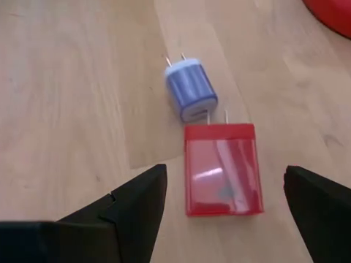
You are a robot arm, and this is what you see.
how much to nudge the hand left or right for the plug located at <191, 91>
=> Left 0.7 inches
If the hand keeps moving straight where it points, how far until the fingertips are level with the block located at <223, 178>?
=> Approx. 0.8 inches
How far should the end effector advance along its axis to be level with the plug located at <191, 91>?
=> Approx. 2.4 inches
